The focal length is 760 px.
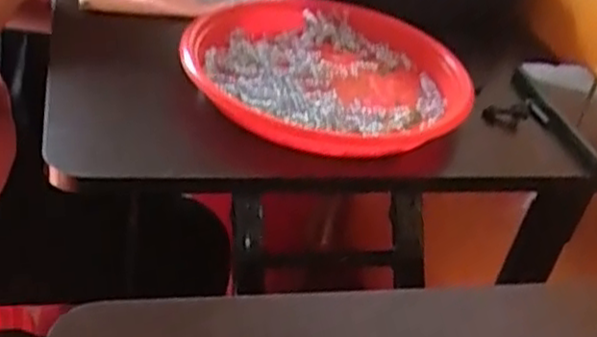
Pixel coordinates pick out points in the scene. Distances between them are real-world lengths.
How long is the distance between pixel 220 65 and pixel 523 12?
1.175ft

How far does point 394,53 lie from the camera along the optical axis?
0.713 meters

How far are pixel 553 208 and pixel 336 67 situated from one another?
22.1 cm

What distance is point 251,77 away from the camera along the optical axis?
0.627 m

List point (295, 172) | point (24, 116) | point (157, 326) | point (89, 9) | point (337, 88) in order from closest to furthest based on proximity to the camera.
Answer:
1. point (157, 326)
2. point (295, 172)
3. point (337, 88)
4. point (89, 9)
5. point (24, 116)

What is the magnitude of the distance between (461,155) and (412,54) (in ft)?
0.369

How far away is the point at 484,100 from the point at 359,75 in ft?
0.387

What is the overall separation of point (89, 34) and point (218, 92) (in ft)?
0.559

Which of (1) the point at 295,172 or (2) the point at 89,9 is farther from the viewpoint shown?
(2) the point at 89,9

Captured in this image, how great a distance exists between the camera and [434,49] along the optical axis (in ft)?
2.181

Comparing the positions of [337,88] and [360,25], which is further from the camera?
[360,25]

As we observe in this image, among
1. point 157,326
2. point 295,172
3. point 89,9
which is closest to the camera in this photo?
point 157,326

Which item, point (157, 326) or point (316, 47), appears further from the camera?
point (316, 47)

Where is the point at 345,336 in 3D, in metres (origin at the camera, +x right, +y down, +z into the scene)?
(0.027, 0.096, 0.437)

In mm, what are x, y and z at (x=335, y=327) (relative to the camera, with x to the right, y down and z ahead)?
(21, 92, 437)

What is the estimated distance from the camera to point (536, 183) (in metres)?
0.633

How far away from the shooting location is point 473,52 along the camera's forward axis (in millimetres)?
852

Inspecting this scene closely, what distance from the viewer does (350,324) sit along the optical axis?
0.444 metres

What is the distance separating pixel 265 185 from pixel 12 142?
335mm

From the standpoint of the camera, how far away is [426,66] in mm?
681

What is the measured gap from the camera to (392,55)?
708 millimetres

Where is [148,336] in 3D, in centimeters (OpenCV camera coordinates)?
(-8.0, 8.9, 40.0)

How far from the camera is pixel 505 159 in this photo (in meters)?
0.653
